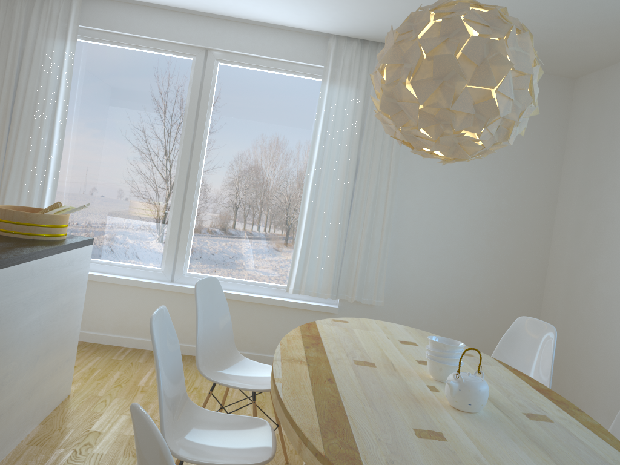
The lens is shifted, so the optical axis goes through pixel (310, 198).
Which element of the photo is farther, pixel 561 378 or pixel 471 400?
pixel 561 378

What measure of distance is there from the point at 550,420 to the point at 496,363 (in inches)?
27.0

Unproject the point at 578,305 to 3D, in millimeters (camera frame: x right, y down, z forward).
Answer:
(1995, 793, 3981)

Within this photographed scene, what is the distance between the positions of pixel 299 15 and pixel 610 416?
3.45m

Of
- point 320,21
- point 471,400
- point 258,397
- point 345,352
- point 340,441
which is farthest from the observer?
point 320,21

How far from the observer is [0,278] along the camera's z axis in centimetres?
216

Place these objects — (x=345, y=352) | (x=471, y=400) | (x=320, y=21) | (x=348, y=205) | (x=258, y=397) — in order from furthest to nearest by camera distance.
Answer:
(x=348, y=205) > (x=320, y=21) > (x=258, y=397) > (x=345, y=352) > (x=471, y=400)

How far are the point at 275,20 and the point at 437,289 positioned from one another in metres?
2.52

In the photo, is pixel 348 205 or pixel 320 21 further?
pixel 348 205

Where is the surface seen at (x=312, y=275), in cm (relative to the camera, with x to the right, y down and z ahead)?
(2, 61, 425)

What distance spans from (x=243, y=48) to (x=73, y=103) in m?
1.44

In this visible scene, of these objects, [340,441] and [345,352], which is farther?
[345,352]

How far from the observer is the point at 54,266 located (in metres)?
2.69

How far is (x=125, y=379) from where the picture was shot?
358 centimetres

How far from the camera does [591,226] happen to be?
3970 mm

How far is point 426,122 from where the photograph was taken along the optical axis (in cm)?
190

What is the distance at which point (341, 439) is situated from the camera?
1474 mm

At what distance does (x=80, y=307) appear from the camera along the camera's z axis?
3184 mm

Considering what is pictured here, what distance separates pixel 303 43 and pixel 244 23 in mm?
494

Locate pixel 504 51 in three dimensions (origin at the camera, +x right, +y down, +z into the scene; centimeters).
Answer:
(65, -49, 179)

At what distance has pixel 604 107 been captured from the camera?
403 centimetres

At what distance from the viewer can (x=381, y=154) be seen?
4338mm

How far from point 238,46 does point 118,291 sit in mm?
2174
